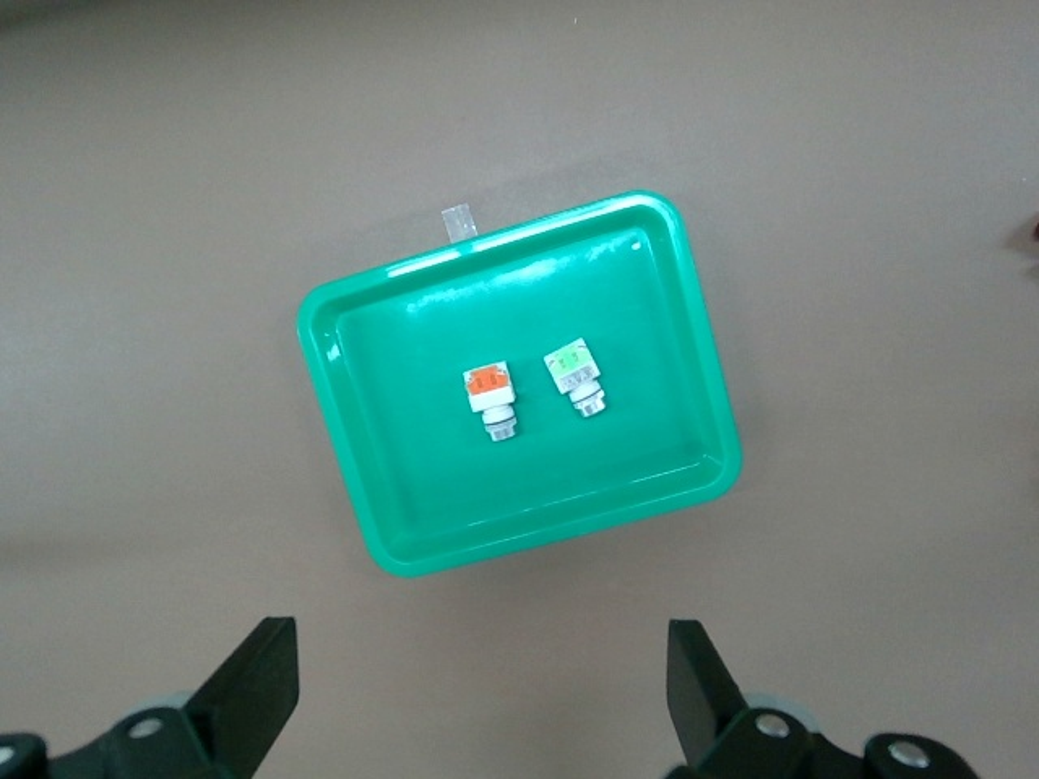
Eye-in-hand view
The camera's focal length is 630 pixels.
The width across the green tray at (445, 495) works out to 32.7 centimetres.
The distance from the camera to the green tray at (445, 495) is 56.8 centimetres.
